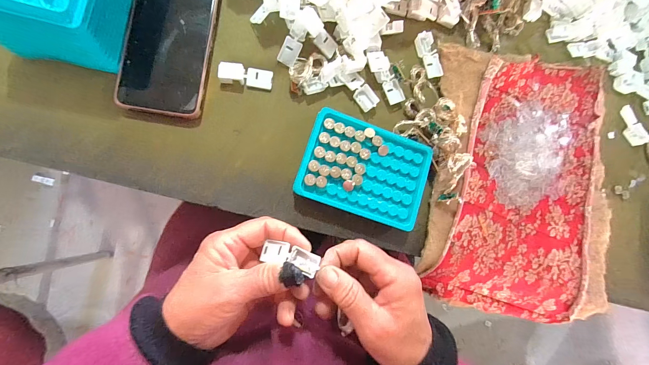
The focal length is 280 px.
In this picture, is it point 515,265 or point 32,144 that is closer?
point 32,144

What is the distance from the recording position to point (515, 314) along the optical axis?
1.147 ft

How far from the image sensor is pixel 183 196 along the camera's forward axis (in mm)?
280

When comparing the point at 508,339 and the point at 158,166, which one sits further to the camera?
the point at 508,339

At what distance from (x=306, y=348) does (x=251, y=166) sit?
188 mm

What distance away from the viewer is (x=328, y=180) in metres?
0.286

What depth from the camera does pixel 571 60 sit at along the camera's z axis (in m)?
0.377

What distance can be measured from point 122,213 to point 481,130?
3.313 ft

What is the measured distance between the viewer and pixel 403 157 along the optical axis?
30.6 cm

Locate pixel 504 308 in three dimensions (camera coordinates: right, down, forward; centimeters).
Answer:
(22.0, 15.4, 34.2)

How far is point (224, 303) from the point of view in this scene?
207 mm

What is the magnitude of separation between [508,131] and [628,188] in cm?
19.8

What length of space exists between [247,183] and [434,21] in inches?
11.99

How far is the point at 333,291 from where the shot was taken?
22.6 centimetres

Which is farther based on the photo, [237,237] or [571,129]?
[571,129]

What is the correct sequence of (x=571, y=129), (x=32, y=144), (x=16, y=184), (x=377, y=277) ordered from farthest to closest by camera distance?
(x=16, y=184), (x=571, y=129), (x=32, y=144), (x=377, y=277)

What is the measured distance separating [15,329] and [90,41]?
1.662 feet

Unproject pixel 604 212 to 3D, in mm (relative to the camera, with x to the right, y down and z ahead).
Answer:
(347, 37, 347)

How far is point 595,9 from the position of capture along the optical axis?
0.378 m

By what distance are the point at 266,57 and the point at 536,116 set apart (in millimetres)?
339

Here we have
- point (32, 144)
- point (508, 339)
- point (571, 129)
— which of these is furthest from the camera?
point (508, 339)

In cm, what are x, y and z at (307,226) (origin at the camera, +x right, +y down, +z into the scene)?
(-1.8, 4.7, 30.1)

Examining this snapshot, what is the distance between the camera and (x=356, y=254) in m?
0.240
